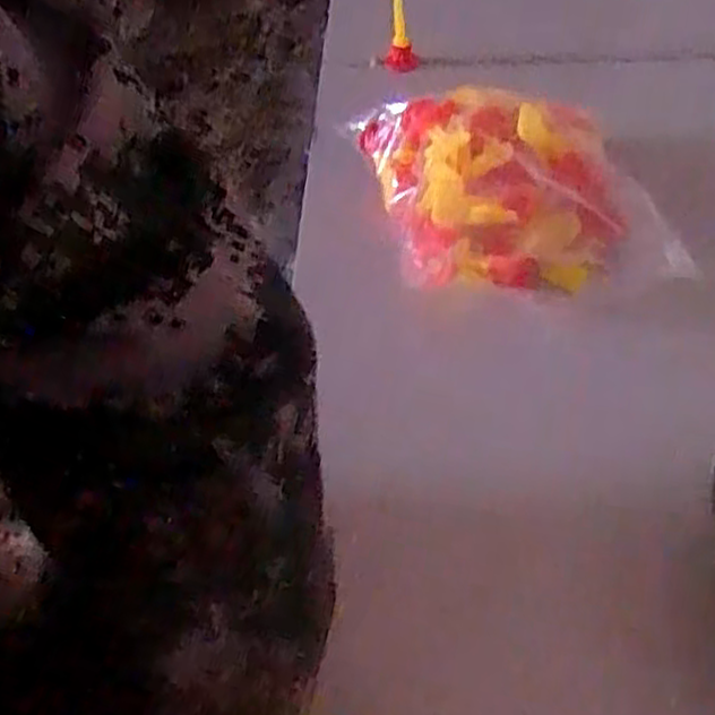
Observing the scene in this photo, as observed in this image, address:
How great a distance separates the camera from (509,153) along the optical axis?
66.8 centimetres

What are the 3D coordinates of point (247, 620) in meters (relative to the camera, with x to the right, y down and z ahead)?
(-0.042, 0.101, 0.344)

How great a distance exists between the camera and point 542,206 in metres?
0.642

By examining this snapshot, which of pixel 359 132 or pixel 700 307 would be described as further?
pixel 359 132

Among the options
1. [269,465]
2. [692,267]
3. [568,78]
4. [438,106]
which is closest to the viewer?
[269,465]

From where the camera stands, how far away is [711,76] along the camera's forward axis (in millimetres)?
944

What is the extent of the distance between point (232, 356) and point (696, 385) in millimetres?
471

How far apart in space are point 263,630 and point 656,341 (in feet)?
1.414

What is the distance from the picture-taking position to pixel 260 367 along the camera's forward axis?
0.345 meters

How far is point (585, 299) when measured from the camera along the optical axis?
661 millimetres

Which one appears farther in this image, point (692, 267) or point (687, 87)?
point (687, 87)

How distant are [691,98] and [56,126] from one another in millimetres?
836

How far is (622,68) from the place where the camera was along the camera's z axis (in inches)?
35.57

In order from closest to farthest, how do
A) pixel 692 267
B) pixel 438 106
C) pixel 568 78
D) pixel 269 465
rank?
pixel 269 465 → pixel 692 267 → pixel 438 106 → pixel 568 78

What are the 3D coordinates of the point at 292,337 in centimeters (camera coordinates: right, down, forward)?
(-2.6, -0.8, 35.3)

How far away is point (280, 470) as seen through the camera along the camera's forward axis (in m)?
0.348

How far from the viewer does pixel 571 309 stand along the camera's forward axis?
670 mm

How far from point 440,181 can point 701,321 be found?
22.3 centimetres

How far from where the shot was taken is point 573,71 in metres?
0.917

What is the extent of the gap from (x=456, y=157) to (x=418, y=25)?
45.3 centimetres

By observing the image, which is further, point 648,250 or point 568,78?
point 568,78

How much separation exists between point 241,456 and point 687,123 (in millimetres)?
821

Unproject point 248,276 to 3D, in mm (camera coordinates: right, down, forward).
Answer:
(-44, -33, 357)
